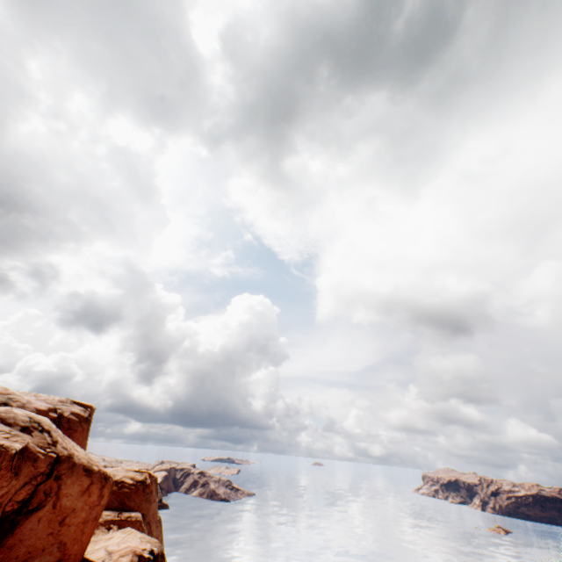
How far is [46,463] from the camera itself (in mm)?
22875

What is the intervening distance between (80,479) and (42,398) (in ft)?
41.0

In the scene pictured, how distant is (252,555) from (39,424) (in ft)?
239

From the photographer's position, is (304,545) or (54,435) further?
(304,545)

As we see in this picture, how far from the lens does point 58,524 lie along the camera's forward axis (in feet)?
77.2

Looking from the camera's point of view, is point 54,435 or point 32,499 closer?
point 32,499

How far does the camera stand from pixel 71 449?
87.4 feet

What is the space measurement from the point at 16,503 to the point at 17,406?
34.7 ft

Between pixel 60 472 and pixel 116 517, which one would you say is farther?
pixel 116 517

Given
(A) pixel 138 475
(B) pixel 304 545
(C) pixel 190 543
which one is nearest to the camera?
(A) pixel 138 475

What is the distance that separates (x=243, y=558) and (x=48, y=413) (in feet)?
220

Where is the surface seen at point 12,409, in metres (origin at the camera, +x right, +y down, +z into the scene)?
(-23.87, 11.45, 25.00)

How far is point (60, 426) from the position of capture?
102 ft

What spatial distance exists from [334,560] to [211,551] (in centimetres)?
3100

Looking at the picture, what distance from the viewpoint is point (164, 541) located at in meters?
74.2

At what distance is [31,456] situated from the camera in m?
22.2

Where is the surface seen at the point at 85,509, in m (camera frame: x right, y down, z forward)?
(-17.93, 20.99, 25.78)

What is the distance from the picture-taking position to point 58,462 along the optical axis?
963 inches

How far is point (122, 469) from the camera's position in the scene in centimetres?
4691

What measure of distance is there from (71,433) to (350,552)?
84.5m

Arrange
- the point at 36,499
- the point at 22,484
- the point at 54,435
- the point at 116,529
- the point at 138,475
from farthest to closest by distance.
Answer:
the point at 138,475 → the point at 116,529 → the point at 54,435 → the point at 36,499 → the point at 22,484

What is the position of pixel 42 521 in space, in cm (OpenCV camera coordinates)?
(-1920, 1934, 2262)

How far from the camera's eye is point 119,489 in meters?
41.7
